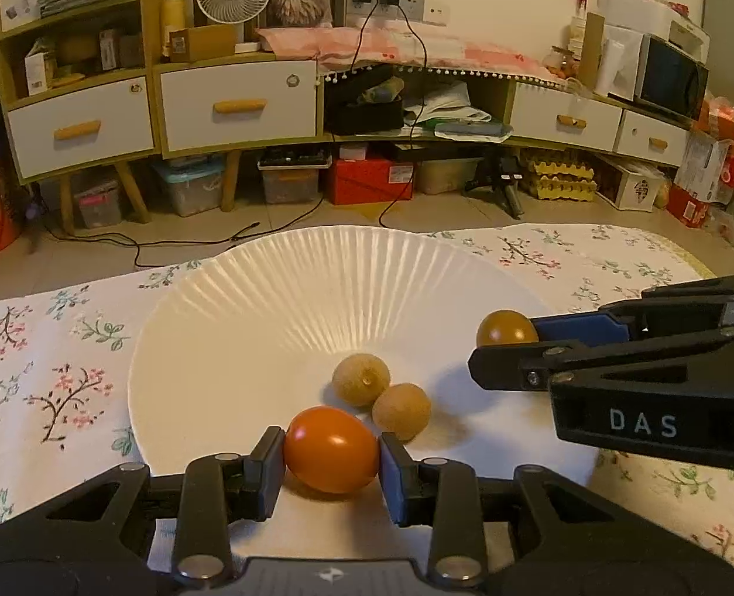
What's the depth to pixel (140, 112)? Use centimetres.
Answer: 84.3 cm
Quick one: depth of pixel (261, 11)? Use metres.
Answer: 0.965 m
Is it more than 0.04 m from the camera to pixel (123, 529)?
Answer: Yes
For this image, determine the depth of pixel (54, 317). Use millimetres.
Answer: 241 mm
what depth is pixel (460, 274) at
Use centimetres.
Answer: 25.6 cm
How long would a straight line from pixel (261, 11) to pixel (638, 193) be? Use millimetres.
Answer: 1416 mm
